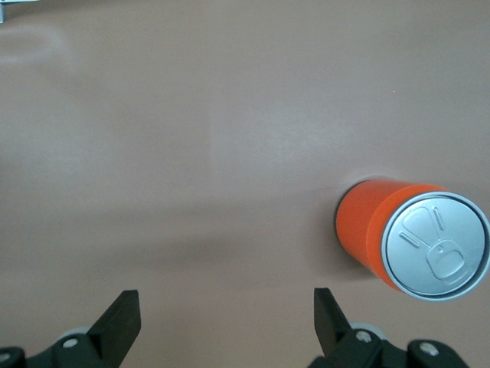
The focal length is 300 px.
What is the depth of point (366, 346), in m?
0.100
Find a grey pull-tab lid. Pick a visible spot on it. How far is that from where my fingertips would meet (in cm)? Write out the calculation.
Where the fingertips would meet: at (227, 293), depth ≈ 16.4 cm
Grey pull-tab lid: at (436, 245), depth ≈ 43.0 cm
Forward = object depth - fingertip depth = 43.0 - 16.4 = 26.6 cm
Right of the fingertips ≈ 28.9 cm
Down from the fingertips ≈ 2.9 cm
Distance = sqrt(forward^2 + right^2 + down^2) = sqrt(26.6^2 + 28.9^2 + 2.9^2) = 39.4 cm
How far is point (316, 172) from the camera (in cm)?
62.8
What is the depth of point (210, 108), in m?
0.621
